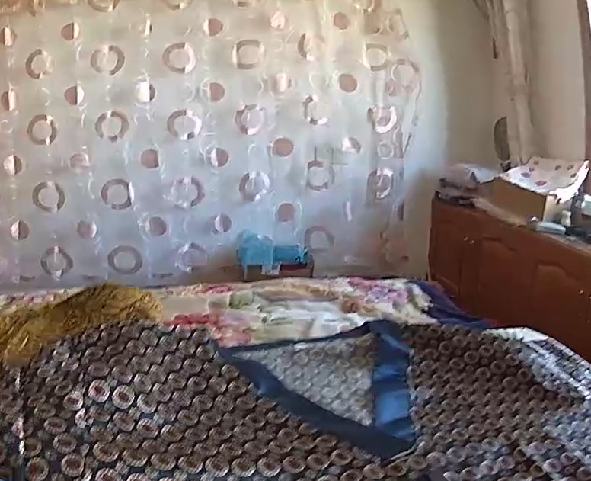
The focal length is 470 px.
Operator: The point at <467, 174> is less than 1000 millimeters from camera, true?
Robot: no
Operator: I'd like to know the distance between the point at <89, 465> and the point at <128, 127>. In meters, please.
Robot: 1.887 meters
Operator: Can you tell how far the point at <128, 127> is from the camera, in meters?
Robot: 1.919 meters
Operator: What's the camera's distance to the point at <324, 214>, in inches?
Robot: 87.1 inches
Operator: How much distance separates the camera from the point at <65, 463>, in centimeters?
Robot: 23.4 centimeters
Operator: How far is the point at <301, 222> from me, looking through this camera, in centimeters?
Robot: 219.7 centimeters
